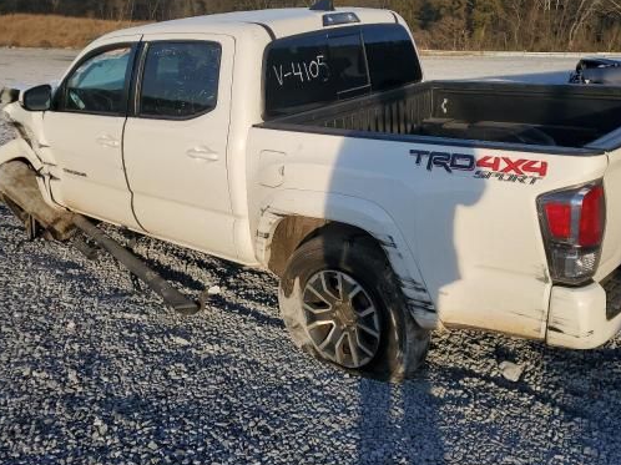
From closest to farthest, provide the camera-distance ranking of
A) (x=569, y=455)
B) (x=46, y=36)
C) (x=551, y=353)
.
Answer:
(x=569, y=455) → (x=551, y=353) → (x=46, y=36)

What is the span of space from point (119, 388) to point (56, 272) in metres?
1.99

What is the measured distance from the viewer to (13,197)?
5.70 meters

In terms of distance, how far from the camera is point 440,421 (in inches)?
126

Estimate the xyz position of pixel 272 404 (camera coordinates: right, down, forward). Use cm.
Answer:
(-20, 91, 342)

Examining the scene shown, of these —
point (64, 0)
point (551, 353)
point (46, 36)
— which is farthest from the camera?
point (64, 0)

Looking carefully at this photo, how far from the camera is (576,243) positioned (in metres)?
2.63

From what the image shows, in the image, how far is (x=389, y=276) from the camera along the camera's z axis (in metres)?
3.29

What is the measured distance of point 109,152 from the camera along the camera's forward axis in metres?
4.59

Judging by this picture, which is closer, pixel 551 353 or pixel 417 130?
pixel 551 353

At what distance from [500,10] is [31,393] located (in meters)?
35.5

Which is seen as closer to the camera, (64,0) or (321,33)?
(321,33)

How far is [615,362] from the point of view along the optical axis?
3.62 metres

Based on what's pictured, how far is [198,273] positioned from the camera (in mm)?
5196

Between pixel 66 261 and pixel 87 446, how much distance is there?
8.91ft

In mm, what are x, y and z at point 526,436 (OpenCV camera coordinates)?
(1048, 990, 3058)

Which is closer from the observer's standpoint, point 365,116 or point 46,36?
point 365,116

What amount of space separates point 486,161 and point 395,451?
1409 mm

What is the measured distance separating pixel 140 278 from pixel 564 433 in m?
3.10

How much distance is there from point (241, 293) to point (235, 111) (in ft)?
5.17

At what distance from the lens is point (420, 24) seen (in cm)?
3789

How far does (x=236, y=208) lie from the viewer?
12.8 ft

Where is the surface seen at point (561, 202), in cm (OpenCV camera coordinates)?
(104, -12, 258)
